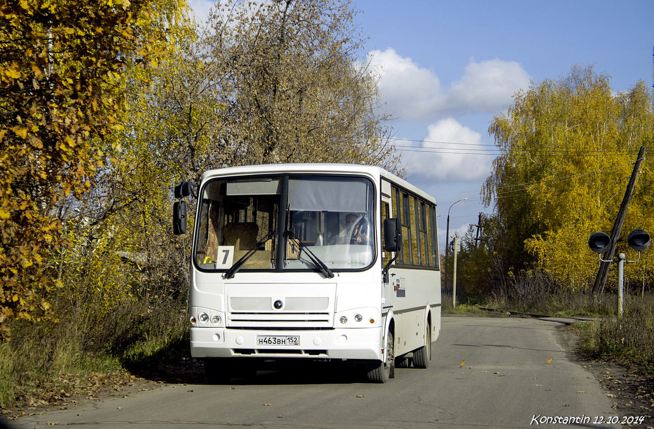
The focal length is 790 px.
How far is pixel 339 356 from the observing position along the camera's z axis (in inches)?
412

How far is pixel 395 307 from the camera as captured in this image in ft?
38.2

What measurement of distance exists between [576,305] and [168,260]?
2738 cm

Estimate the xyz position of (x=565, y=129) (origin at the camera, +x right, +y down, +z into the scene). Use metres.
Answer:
(16.35, -5.81, 54.00)

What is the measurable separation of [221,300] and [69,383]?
2.29 metres

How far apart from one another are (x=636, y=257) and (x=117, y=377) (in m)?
40.3

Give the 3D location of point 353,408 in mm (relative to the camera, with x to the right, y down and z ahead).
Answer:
(294, 2174, 8812)

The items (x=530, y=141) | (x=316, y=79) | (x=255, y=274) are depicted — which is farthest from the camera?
(x=530, y=141)

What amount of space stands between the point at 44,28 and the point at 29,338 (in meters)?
4.39

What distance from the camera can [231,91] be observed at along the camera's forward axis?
22266 millimetres

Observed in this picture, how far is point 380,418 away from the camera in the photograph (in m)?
8.09

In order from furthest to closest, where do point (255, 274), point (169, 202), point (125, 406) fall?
point (169, 202) > point (255, 274) > point (125, 406)

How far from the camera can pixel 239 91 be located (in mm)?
22500

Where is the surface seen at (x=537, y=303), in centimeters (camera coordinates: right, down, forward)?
(1183, 502, 4416)

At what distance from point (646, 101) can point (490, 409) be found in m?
55.1

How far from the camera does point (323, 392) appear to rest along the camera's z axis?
10352 millimetres

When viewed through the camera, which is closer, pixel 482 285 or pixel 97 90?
pixel 97 90

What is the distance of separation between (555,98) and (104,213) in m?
47.6

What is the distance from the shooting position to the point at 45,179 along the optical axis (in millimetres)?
9367

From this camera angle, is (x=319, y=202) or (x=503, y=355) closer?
(x=319, y=202)

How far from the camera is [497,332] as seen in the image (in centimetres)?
2591

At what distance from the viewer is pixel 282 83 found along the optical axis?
23.4 m
